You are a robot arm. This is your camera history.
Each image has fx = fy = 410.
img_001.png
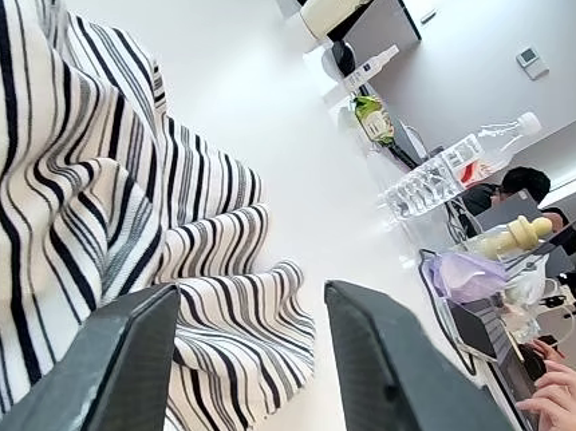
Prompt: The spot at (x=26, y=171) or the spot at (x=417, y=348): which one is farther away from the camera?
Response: spot at (x=26, y=171)

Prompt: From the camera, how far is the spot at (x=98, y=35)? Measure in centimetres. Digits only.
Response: 23.1

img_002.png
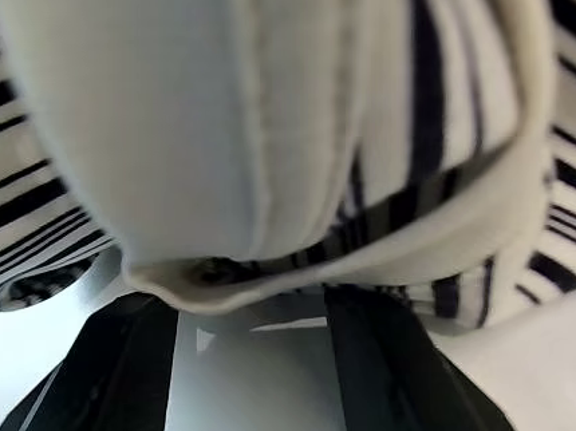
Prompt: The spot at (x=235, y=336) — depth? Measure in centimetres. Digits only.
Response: 10.1

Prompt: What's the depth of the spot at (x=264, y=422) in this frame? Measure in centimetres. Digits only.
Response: 8.5

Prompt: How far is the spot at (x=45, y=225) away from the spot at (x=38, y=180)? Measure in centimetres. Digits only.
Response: 1.0

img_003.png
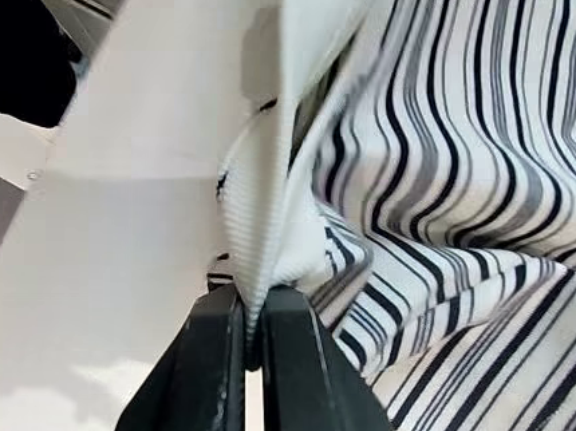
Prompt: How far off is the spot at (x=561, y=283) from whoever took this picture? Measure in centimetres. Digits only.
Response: 14.1

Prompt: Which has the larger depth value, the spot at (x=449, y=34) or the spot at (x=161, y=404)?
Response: spot at (x=449, y=34)

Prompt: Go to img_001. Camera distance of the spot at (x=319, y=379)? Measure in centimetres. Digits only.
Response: 24.9

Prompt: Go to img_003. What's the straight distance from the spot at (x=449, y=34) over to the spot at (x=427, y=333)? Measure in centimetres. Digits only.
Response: 11.3

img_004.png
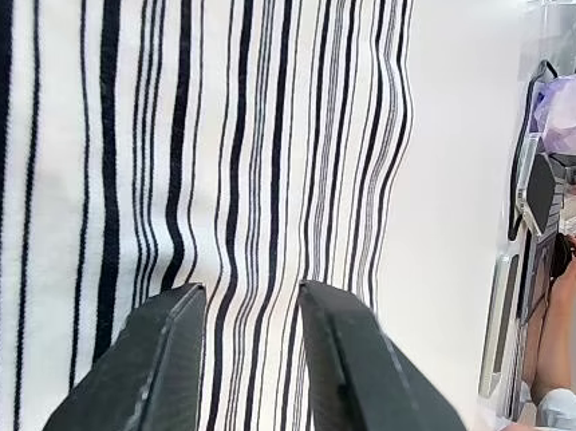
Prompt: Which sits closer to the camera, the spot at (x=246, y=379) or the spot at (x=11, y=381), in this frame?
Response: spot at (x=11, y=381)

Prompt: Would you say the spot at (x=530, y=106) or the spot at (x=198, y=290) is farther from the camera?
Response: spot at (x=530, y=106)

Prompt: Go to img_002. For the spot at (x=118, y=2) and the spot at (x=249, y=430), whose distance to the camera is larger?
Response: spot at (x=249, y=430)

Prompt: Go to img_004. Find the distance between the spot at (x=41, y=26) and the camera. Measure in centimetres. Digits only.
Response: 8.1

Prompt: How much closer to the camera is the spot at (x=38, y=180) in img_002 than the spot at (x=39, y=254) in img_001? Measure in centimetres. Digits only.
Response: 6.4

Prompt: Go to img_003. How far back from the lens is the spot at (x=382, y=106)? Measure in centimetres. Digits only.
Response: 15.5

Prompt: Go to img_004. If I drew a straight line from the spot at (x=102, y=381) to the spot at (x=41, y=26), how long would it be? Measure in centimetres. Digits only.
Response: 6.9

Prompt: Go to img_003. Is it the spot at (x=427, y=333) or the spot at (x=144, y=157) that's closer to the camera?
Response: spot at (x=427, y=333)

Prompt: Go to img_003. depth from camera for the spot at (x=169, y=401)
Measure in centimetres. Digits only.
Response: 5.9

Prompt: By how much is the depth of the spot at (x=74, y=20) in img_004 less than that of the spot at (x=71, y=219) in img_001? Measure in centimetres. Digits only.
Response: 6.9

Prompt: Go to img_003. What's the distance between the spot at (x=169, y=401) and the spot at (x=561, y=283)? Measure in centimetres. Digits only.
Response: 13.7

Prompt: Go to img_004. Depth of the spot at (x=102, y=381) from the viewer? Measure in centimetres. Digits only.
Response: 5.9

